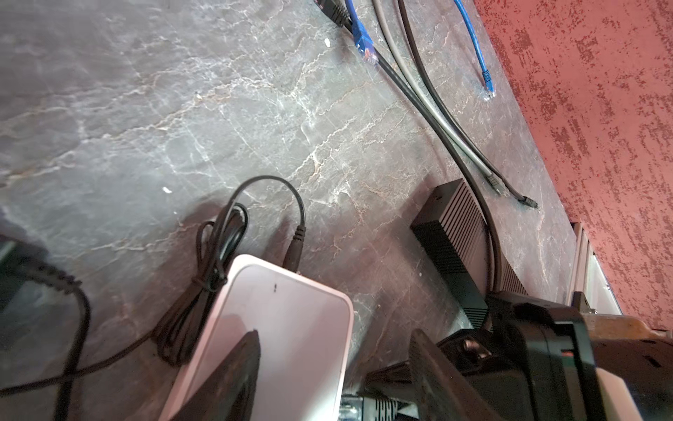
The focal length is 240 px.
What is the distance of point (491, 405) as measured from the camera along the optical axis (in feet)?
0.360

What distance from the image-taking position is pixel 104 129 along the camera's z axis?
0.353 ft

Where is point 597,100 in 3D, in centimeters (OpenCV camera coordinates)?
(50.1, -19.3, 45.0)

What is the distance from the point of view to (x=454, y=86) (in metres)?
0.330

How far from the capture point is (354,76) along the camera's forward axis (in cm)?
21.4

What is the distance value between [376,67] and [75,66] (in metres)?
0.218

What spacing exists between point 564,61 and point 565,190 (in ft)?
0.827

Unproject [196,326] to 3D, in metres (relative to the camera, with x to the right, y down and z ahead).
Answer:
(-0.056, 0.045, 0.097)

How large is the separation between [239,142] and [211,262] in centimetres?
7.0

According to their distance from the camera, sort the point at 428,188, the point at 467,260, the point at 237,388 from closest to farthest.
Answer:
the point at 237,388 → the point at 467,260 → the point at 428,188

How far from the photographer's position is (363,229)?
179 millimetres

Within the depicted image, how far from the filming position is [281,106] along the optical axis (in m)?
0.164

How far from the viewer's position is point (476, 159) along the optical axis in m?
0.302

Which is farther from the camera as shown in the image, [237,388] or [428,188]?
[428,188]

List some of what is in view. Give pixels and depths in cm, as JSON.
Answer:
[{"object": "black power brick", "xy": [455, 233], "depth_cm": 19.7}, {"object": "switch", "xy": [291, 328], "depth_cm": 10.8}]

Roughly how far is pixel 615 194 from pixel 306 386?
70.5 cm

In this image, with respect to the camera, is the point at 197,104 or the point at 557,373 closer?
the point at 557,373

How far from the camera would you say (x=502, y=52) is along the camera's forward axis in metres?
0.515
